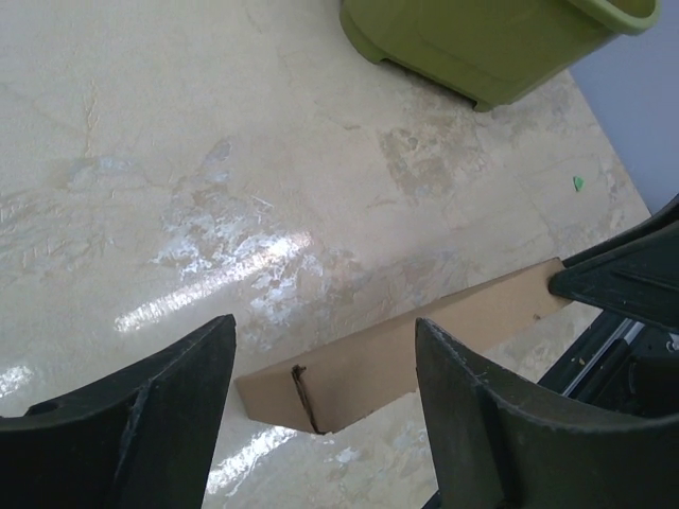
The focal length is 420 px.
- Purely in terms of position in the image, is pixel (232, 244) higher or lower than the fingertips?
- Pixel (232, 244) is higher in the image.
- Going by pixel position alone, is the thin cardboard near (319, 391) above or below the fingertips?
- The thin cardboard near (319, 391) appears below the fingertips in the picture.
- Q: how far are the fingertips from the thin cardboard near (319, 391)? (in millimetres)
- Something like 45 mm.
